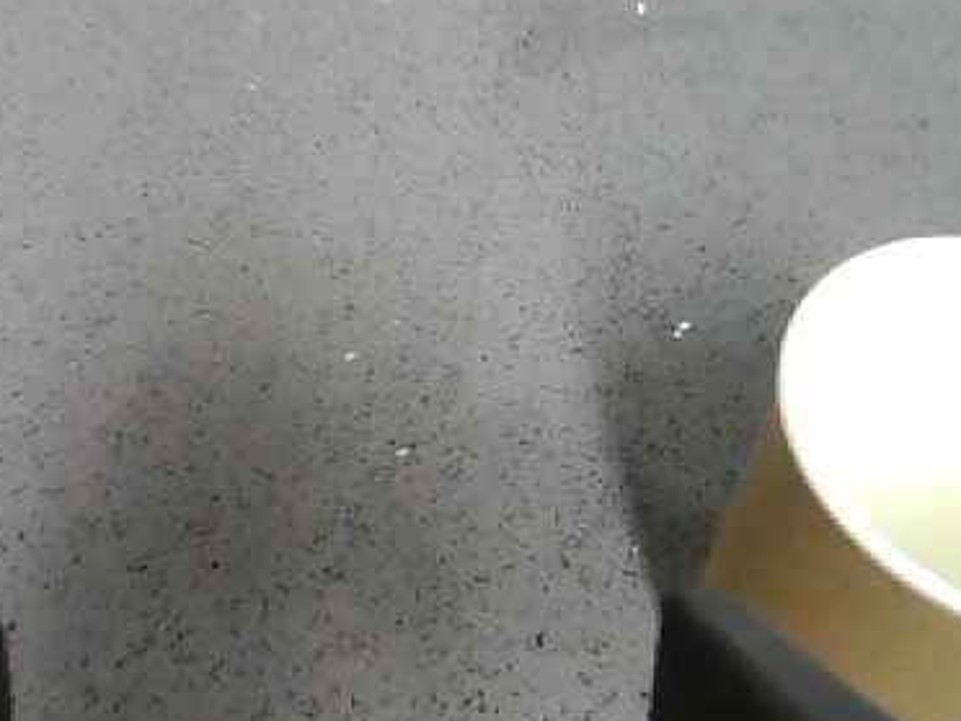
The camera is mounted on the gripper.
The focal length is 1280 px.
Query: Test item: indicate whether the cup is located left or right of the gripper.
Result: right
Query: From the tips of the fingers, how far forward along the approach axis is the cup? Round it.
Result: 16 cm
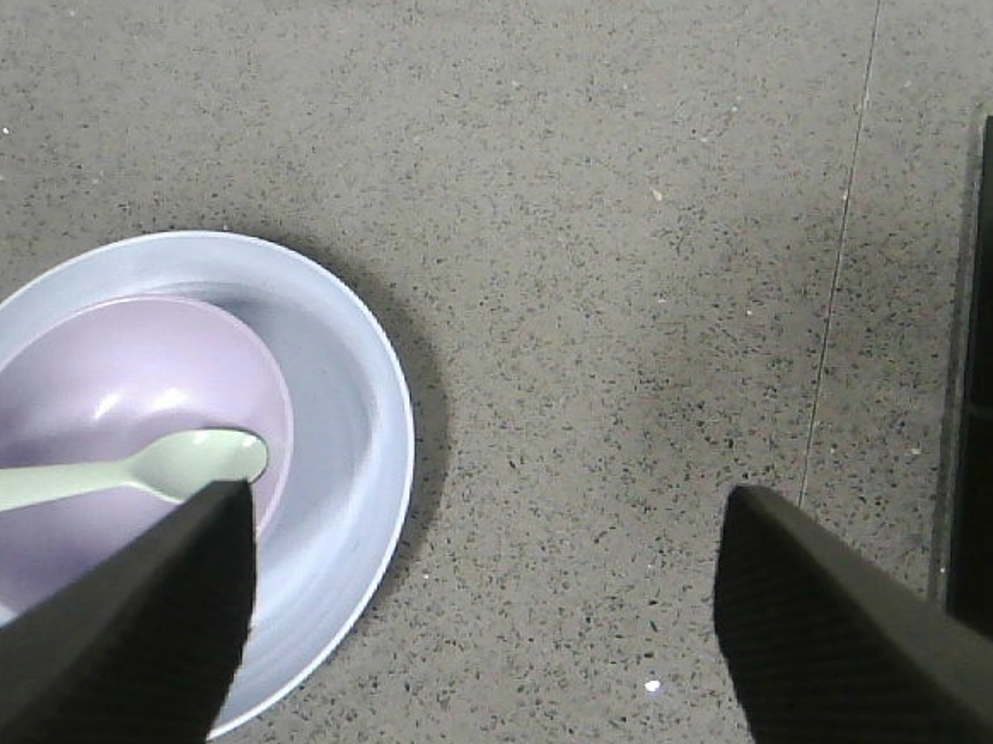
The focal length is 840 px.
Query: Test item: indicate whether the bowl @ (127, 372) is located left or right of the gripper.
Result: left
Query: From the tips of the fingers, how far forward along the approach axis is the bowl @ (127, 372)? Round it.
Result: 25 cm
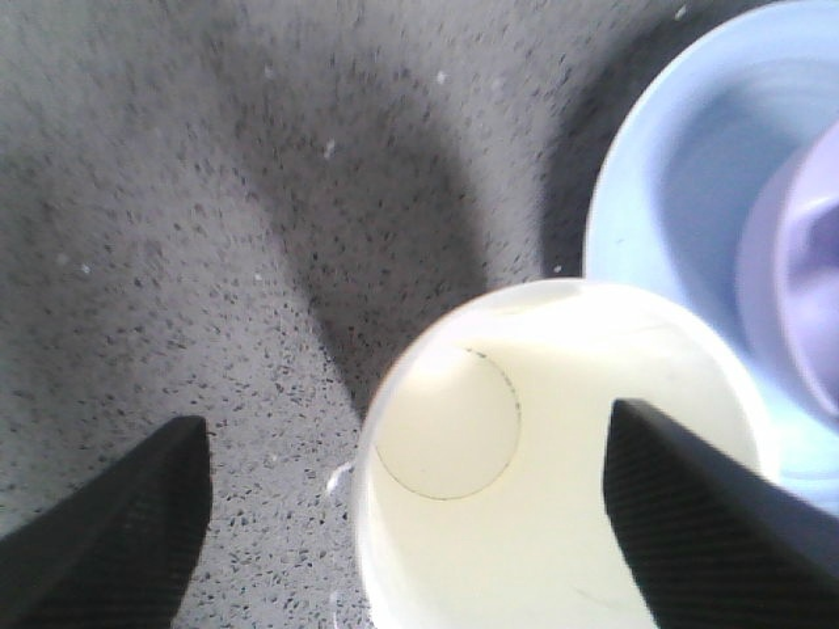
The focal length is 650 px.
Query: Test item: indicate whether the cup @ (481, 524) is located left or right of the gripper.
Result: right
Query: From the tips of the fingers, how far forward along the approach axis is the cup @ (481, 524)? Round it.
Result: 7 cm
